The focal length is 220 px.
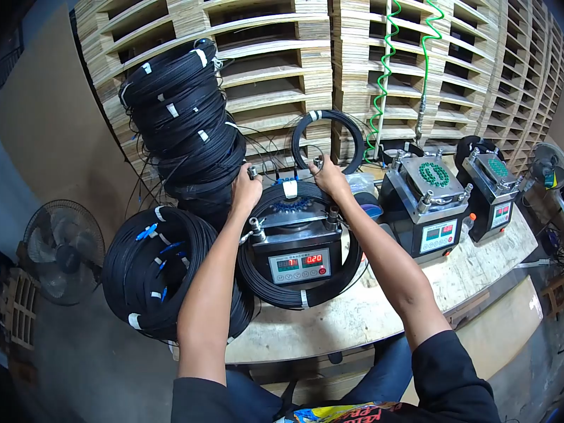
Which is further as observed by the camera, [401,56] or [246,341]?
[401,56]

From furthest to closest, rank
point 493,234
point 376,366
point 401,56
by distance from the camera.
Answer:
point 401,56, point 493,234, point 376,366

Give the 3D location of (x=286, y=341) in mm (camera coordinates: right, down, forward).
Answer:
(9, 376, 544)

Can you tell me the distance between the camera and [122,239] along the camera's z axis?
428mm

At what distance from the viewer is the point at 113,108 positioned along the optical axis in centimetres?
67.1

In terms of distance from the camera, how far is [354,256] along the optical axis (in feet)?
1.609

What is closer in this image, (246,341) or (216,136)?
(246,341)

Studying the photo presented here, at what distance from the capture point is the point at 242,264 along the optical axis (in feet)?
1.597

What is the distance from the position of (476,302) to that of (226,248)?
1.780 metres

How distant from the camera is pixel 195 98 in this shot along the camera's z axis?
0.513 meters

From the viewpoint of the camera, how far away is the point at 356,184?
723 millimetres

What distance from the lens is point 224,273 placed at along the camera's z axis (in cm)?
33.3

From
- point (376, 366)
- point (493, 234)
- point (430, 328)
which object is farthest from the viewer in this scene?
point (493, 234)

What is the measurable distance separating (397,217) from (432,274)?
0.257 metres

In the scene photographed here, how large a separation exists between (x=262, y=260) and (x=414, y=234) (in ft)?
1.402

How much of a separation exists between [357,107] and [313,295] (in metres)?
0.799

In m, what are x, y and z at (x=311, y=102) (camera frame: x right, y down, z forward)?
(0.123, -0.464, 0.835)

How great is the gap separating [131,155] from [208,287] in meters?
0.956

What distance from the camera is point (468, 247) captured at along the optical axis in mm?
619

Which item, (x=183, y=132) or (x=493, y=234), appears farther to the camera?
(x=493, y=234)

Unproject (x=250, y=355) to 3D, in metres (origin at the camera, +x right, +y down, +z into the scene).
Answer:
(-0.096, 0.418, 0.523)

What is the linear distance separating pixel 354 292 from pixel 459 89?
1.335m

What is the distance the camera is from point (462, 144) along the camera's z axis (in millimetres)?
830
